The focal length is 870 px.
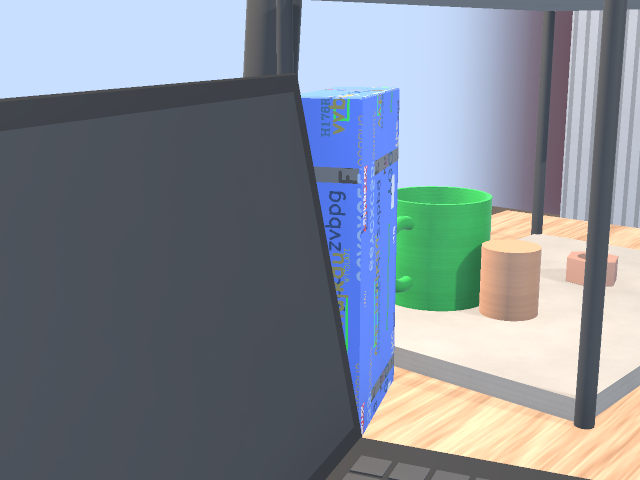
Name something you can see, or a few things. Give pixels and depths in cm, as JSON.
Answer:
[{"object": "mug", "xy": [440, 246], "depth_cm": 63.8}]

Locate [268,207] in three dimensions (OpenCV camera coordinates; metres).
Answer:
(-0.023, -0.014, 0.380)

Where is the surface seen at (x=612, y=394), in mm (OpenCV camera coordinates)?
(173, 91, 515)

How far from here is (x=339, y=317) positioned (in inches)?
17.31

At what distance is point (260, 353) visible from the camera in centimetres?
36.1

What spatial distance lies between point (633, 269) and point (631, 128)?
46.7cm

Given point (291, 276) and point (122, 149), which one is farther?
point (291, 276)

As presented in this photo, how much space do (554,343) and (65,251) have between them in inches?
15.85

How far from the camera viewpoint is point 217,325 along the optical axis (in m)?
0.332

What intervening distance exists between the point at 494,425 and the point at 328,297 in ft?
0.446

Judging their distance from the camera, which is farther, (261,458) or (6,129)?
(261,458)

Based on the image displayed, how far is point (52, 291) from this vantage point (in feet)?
0.827

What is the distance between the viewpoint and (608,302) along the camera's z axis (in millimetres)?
671

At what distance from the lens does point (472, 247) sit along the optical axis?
0.645 metres

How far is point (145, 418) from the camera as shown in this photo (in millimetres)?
286

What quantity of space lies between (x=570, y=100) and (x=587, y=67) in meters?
0.051

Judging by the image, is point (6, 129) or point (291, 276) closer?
point (6, 129)

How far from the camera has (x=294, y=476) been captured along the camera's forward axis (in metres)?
0.377
